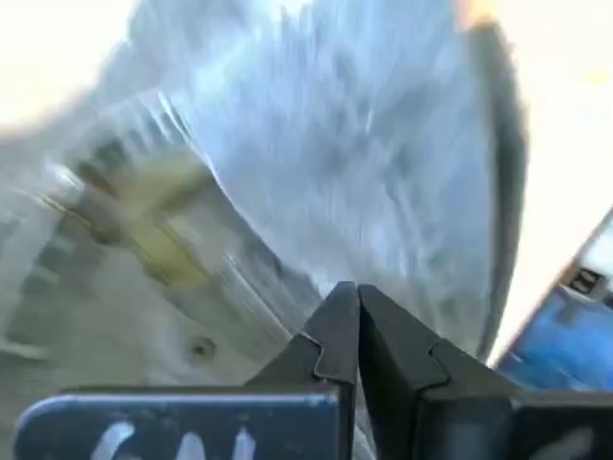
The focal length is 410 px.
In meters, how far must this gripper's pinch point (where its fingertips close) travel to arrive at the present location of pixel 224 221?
0.185

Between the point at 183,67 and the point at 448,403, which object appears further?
the point at 183,67

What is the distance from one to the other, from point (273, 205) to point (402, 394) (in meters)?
0.224

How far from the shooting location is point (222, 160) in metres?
0.264

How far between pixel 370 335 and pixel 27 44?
0.710ft

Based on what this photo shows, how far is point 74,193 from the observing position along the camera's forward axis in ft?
0.752

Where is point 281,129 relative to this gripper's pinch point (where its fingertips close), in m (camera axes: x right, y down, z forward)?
(-0.032, -0.085, 0.160)

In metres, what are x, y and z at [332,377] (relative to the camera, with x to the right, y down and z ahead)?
(0.004, 0.022, 0.060)

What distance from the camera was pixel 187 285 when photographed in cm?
27.5

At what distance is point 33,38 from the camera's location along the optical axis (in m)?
0.202

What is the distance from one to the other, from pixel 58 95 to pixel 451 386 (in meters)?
0.231

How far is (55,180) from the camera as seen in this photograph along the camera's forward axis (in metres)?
0.223

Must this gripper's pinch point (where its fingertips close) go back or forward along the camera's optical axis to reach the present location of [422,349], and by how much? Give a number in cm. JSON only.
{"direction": "back", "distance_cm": 4.0}

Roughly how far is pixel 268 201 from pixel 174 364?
5.00 inches

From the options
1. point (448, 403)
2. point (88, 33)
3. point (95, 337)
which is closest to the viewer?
point (448, 403)

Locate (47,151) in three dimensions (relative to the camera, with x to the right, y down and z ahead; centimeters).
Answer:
(-13.2, -4.0, 21.7)

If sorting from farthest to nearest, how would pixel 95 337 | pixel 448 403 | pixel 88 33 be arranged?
1. pixel 95 337
2. pixel 88 33
3. pixel 448 403

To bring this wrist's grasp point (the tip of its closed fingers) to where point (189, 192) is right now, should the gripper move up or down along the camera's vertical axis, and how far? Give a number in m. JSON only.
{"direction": "up", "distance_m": 0.043}

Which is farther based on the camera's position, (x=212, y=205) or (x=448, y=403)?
(x=212, y=205)

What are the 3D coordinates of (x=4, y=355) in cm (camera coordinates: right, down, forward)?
(-16.1, 6.7, 22.7)

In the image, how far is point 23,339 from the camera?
0.231 metres

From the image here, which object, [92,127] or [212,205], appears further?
[212,205]

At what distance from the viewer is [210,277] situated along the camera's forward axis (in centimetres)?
28.2

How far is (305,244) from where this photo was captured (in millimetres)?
291

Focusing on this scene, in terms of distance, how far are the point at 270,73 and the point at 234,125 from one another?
0.127 feet

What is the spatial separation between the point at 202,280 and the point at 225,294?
2.0 centimetres

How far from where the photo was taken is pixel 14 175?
213 mm
